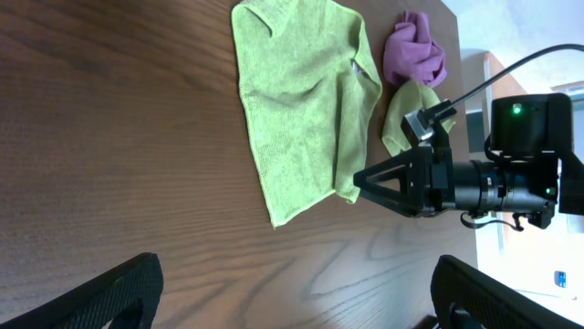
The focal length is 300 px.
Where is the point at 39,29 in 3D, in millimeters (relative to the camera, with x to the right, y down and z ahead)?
(-168, -89, 194)

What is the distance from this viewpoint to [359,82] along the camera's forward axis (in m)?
0.46

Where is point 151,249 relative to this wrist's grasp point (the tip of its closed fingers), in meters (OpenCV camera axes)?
(-0.113, 0.033, 0.139)

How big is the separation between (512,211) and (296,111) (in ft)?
0.85

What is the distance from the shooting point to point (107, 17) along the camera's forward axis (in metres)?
0.22

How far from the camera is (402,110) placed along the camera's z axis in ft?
1.70

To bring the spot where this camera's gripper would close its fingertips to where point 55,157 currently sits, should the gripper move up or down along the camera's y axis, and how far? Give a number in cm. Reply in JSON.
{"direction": "up", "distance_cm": 3.9}

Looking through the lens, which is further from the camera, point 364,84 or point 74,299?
point 364,84

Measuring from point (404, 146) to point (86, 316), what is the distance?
1.741 ft

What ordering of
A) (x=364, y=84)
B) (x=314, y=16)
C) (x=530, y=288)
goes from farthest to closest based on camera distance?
(x=530, y=288)
(x=364, y=84)
(x=314, y=16)

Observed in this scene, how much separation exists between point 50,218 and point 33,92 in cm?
8.2

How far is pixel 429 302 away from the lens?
59.4cm

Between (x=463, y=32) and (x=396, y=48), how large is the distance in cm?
67.8

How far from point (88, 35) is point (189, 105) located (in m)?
0.09

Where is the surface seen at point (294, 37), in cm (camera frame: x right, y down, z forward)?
(0.0, -15.7, 36.2)

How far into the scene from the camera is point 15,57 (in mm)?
185

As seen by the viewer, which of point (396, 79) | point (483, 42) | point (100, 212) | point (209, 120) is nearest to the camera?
point (100, 212)

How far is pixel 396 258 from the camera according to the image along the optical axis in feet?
1.68

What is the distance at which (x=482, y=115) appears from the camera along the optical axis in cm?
101.6

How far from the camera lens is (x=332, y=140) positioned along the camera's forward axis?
1.314ft

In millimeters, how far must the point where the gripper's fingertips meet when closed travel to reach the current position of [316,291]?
297

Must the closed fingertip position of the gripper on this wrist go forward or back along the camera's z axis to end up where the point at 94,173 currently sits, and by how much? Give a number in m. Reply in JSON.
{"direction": "forward", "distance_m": 0.115}

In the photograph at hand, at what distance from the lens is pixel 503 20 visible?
3.061 feet

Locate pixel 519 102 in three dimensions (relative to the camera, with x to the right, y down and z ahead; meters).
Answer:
(0.221, -0.061, 0.288)

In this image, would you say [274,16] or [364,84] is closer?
[274,16]

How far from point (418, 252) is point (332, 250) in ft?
0.88
